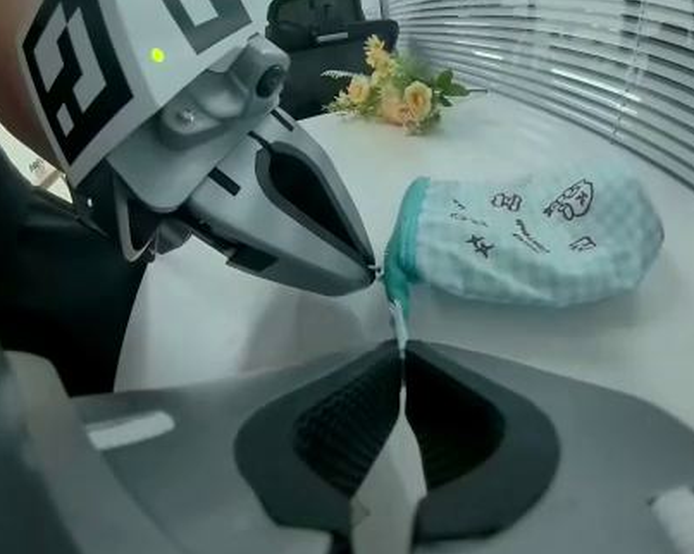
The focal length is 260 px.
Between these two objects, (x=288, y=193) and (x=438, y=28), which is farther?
(x=438, y=28)

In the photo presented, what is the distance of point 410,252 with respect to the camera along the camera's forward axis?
0.522 feet

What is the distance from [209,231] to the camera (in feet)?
0.380

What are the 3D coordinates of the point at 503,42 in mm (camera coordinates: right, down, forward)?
(317, -488, 338)

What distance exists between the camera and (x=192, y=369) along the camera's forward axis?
0.196 metres

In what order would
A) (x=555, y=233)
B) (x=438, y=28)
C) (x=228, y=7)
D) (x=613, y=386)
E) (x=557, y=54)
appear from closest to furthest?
(x=228, y=7), (x=613, y=386), (x=555, y=233), (x=557, y=54), (x=438, y=28)

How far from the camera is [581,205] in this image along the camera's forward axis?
0.139 metres

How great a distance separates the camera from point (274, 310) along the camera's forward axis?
0.213 metres

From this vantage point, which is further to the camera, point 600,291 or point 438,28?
point 438,28

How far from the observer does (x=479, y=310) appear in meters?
0.169

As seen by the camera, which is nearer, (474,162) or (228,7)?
(228,7)

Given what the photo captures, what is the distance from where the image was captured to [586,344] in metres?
0.133

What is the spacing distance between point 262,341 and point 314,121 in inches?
17.28

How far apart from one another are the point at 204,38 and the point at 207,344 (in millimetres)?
202

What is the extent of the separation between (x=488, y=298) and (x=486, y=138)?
29.1 centimetres

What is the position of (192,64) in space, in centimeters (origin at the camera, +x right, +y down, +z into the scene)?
(-5.5, -6.4, 6.4)

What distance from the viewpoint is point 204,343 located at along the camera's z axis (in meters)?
0.208

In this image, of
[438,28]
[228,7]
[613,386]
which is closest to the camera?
[228,7]

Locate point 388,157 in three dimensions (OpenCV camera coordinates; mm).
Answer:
(52, -159, 321)

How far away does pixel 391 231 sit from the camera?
23.7 cm

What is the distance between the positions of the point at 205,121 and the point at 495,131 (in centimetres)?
40.1

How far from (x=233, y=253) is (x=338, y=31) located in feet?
2.635

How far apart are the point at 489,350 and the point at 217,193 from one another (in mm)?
173
